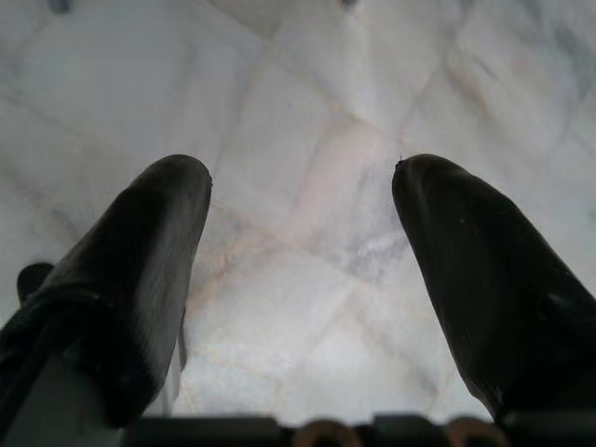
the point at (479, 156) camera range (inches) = 28
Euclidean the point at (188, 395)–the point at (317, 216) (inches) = 15
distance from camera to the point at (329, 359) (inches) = 27
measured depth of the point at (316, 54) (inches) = 25
